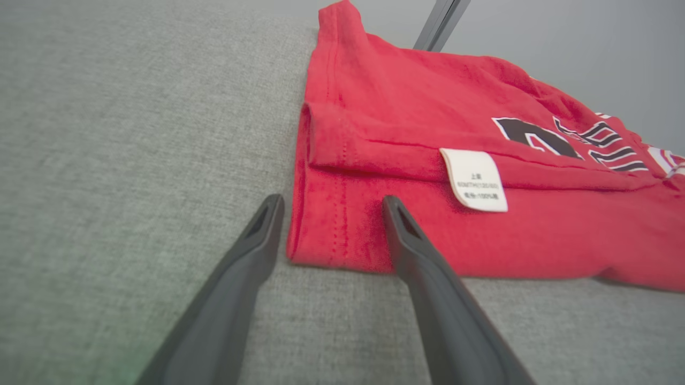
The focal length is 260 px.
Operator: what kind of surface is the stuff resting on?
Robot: It's a flat grey surface with a woven, fabric-like texture.
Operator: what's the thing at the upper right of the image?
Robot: It's a red garment, loosely folded, with a white label and black and white print.
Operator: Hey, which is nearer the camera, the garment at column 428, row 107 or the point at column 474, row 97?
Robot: garment at column 428, row 107
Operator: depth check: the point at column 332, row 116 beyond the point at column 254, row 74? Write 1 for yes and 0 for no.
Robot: 0
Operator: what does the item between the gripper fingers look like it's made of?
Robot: It looks like soft woven or knit fabric.
